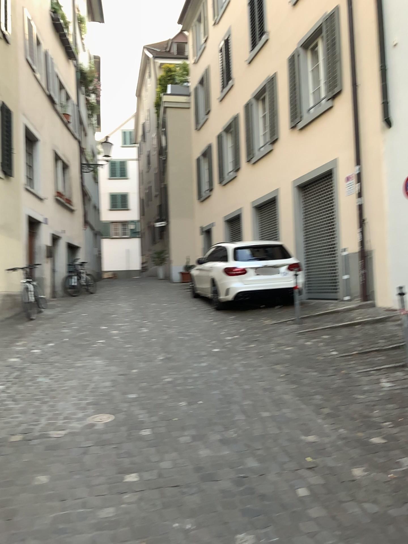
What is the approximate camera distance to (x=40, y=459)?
2850 mm

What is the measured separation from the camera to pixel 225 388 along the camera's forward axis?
4.18 metres

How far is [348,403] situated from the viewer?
3.75 meters

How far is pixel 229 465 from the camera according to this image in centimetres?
274

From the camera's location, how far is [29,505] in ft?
7.75

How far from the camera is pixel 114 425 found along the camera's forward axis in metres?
3.36

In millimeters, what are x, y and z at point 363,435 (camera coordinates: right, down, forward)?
(1094, 1140, 3141)

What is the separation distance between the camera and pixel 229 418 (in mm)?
3467

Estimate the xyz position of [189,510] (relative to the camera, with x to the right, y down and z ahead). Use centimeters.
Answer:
(-8, 121, 230)

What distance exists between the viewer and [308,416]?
11.5ft

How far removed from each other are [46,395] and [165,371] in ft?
3.99

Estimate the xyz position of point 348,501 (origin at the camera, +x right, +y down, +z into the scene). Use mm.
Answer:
(745, 1198, 2359)

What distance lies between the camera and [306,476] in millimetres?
2609

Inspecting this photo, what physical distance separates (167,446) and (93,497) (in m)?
0.67
